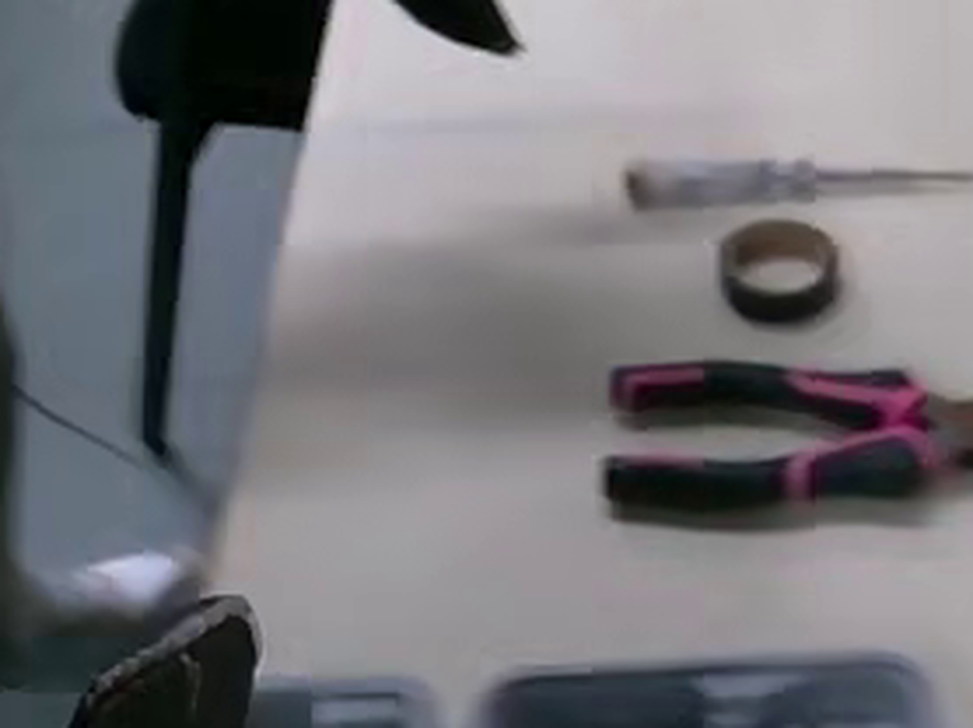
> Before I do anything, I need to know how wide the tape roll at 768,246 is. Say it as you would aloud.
Forty millimetres.
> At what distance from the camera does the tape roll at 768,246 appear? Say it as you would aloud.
Four hundred eighty millimetres.
